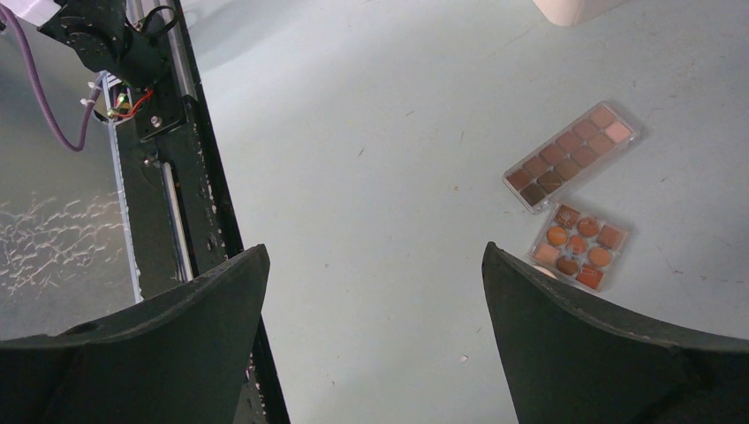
<question>Work out how long the palette at pixel (599, 136) is.</question>
<answer>About 13.4cm.</answer>
<question>Before I do anything, I need to know how wide the palette at pixel (599, 136) is.</question>
<answer>About 5.3cm.</answer>
